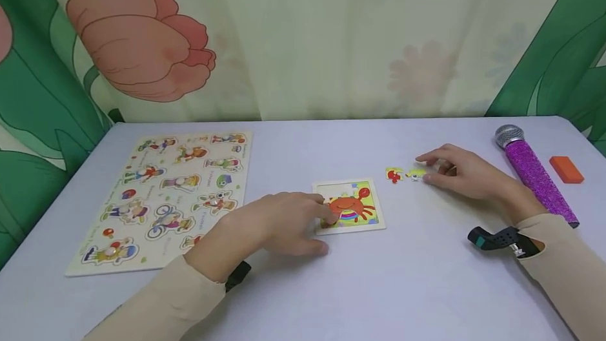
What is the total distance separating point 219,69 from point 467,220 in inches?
21.52

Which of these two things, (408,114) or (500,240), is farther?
(408,114)

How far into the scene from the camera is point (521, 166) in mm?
495

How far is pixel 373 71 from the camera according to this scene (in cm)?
58.2

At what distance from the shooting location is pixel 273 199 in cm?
39.6

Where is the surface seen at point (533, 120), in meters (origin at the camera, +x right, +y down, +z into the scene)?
(0.511, -0.121, 0.607)

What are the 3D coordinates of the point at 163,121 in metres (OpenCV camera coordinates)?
(-0.305, -0.120, 0.699)

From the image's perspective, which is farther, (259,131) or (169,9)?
(259,131)

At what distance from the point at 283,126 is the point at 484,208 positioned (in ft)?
1.371

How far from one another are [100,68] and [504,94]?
0.817 m

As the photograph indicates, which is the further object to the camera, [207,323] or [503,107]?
[503,107]

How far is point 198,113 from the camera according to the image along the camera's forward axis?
0.685 meters

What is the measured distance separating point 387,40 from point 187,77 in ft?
1.310

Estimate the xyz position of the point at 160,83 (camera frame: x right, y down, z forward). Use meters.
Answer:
(-0.280, -0.191, 0.621)

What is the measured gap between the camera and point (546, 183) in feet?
1.505

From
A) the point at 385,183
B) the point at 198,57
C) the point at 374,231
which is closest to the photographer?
the point at 374,231

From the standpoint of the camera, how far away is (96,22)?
511 millimetres

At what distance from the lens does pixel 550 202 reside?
17.30 inches

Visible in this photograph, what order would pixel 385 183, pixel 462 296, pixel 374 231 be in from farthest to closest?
pixel 385 183
pixel 374 231
pixel 462 296

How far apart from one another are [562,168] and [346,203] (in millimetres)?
411

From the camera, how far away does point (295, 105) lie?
660 millimetres

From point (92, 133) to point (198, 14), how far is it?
333 millimetres

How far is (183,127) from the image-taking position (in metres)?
0.668
